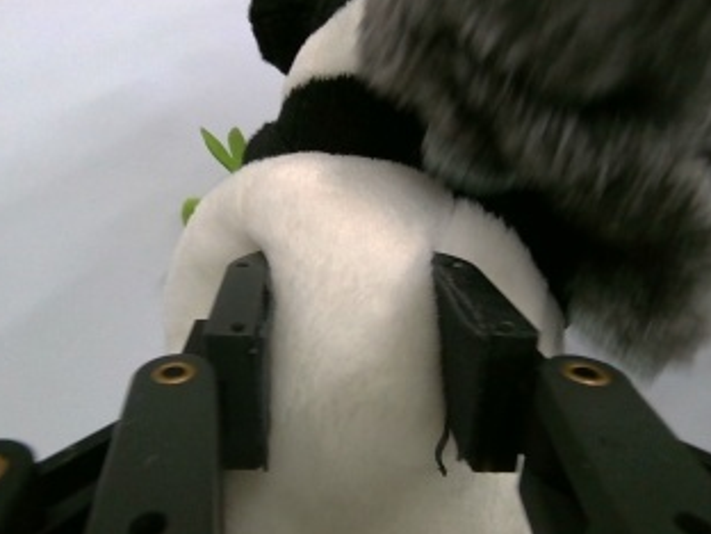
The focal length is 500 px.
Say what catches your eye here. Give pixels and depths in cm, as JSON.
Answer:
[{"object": "soft white panda toy", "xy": [347, 370], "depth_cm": 8.5}]

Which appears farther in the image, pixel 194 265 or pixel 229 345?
pixel 194 265

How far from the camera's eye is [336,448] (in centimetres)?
8.4

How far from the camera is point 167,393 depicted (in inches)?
2.42

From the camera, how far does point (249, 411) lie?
0.072 meters

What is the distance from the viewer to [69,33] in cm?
26.4

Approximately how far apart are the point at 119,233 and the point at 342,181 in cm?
14.8

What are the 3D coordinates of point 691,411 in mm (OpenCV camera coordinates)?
(189, 82, 299)

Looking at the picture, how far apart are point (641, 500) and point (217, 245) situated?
84mm

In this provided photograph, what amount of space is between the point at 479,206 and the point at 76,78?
0.782 ft

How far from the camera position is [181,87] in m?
0.275

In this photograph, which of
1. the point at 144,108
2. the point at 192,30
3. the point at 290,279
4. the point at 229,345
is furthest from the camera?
the point at 192,30

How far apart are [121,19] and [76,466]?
0.308m

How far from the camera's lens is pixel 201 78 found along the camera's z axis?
0.943 feet

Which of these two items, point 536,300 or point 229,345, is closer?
point 229,345

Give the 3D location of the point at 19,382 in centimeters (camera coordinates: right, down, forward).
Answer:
(-11.6, 4.0, 15.9)

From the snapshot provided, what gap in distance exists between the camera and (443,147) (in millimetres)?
107

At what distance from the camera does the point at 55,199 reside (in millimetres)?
203
